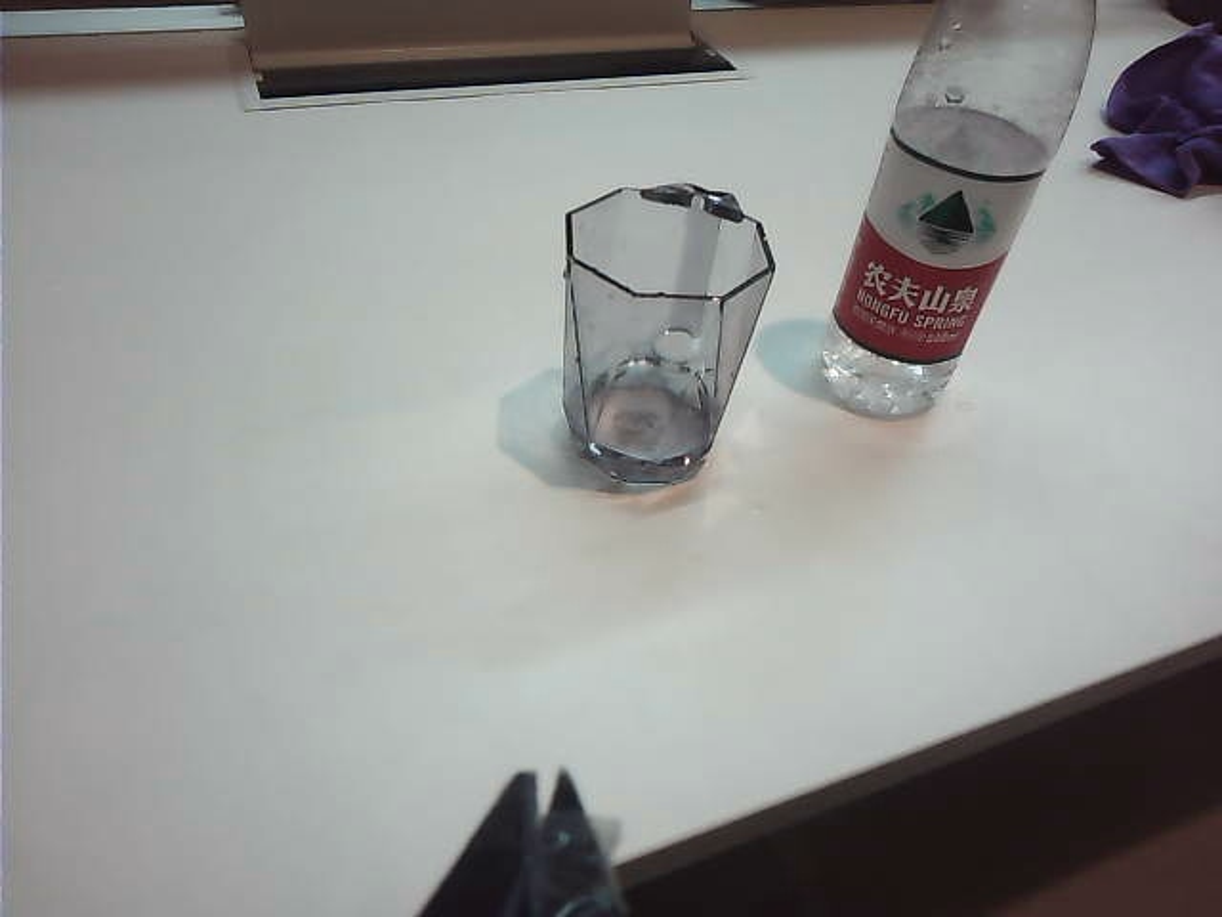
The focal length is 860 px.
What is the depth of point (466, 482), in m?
0.367
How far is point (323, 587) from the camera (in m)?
0.323
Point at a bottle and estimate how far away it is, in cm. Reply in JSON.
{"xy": [986, 104], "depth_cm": 32.6}
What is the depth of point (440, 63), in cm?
67.8
